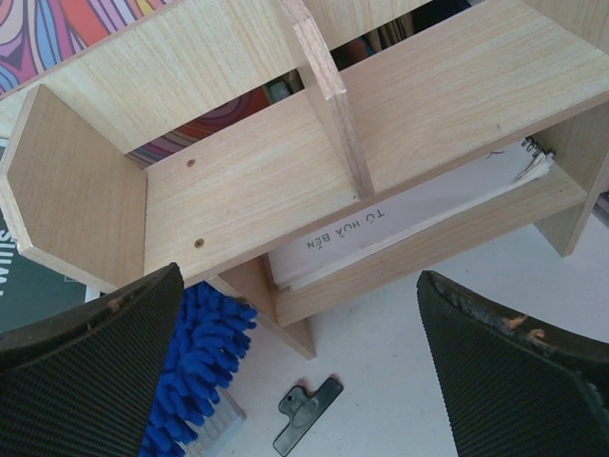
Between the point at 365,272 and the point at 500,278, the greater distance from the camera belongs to the point at 500,278.
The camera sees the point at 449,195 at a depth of 0.359 m.
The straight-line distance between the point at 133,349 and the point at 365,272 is 0.283 m.
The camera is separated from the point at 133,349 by 0.108 m.
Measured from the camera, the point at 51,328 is 0.083 m away.
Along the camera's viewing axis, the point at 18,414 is 0.066 m out.
